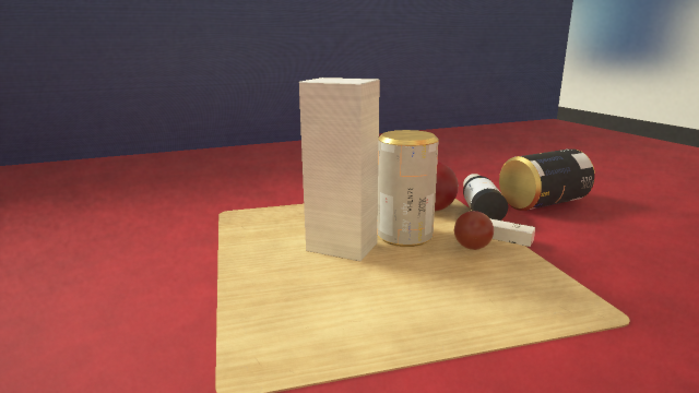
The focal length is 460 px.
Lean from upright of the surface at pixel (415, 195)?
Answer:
approximately 0°
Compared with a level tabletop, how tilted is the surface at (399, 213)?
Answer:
approximately 90°
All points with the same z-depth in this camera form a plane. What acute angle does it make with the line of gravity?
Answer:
approximately 19°
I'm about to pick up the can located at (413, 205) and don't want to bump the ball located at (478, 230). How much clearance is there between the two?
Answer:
approximately 1 inch
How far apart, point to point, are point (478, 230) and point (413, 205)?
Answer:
approximately 3 inches
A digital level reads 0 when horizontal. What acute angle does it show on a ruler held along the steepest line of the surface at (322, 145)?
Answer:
approximately 90°
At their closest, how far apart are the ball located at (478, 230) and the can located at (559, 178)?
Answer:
approximately 5 inches
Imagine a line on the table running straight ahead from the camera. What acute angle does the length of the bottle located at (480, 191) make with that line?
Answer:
approximately 3°
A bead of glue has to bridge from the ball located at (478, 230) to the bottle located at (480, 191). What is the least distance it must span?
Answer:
approximately 2 inches
